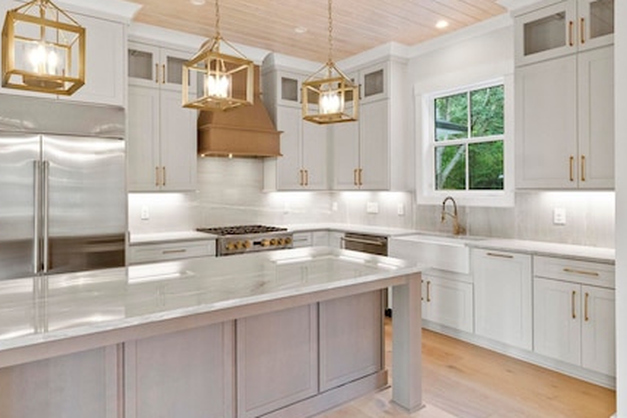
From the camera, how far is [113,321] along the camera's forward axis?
1.44 metres

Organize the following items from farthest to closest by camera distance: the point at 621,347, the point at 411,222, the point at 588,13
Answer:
the point at 411,222 > the point at 588,13 > the point at 621,347

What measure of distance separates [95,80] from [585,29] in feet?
12.3

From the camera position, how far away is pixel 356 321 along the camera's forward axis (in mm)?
2796

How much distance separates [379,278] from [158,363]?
3.99 ft

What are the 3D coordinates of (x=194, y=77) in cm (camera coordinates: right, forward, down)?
(-123, 418, -135)

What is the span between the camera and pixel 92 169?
3.15m

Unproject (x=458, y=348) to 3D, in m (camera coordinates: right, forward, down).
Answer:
(1.19, 3.86, 1.17)

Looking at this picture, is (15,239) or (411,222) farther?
(411,222)

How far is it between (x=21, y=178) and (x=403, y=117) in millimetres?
3799

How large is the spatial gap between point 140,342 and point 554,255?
9.66 ft

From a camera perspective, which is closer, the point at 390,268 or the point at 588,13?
the point at 390,268

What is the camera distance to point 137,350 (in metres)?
1.84

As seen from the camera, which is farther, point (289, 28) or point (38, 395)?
point (289, 28)

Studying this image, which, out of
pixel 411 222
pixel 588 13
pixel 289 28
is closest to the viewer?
pixel 588 13

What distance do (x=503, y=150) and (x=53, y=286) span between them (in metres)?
3.89

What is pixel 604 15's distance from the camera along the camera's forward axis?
3.28 meters

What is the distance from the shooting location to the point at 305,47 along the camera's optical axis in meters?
4.64

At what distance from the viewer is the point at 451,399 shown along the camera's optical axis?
2.95 metres

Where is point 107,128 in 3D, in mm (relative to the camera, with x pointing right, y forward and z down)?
(-1666, 3215, -646)

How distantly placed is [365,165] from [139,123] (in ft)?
8.30

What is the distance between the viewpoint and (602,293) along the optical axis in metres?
3.19

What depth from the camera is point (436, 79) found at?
4626 millimetres
